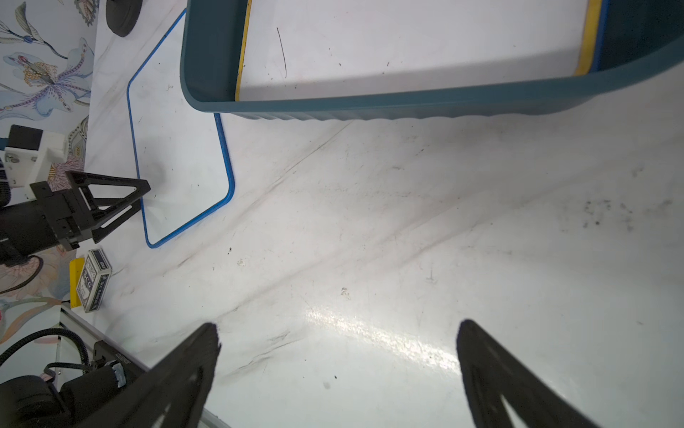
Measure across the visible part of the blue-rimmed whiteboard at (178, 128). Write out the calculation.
Actual size ~ 31.8 cm
Endpoints: (166, 33), (191, 225)
Size in pixels = sqrt((191 - 166)**2 + (225 - 33)**2) = 194 px
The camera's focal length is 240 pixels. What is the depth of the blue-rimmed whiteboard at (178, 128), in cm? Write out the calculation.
Distance from the camera = focal length * actual size / size in pixels = 240 * 31.8 / 194 = 39.3 cm
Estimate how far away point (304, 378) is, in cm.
23.9
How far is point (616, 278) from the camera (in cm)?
14.4
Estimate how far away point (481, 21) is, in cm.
18.2
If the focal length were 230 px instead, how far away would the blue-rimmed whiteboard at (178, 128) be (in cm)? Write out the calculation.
Distance from the camera = focal length * actual size / size in pixels = 230 * 31.8 / 194 = 37.7 cm
